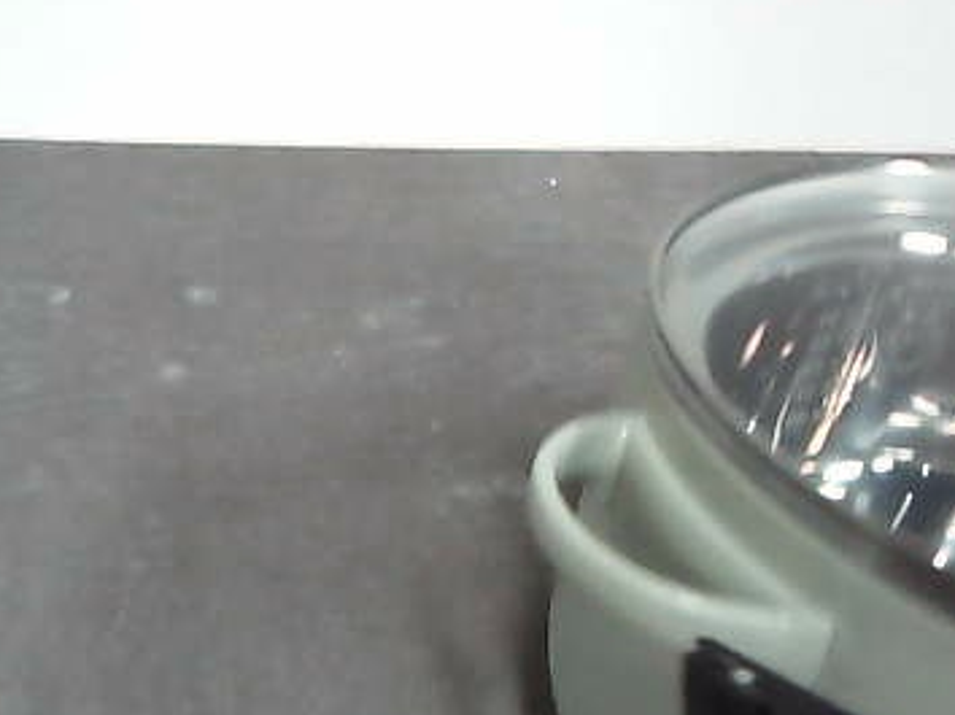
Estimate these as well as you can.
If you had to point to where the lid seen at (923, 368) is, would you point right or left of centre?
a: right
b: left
a

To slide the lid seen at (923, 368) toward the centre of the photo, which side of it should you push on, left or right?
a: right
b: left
a

